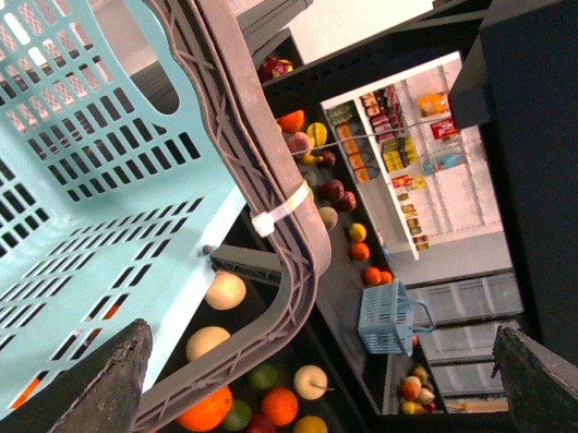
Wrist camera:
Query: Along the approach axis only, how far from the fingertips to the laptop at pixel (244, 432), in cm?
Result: Not found
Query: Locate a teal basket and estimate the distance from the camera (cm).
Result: (64, 176), 41.5 centimeters
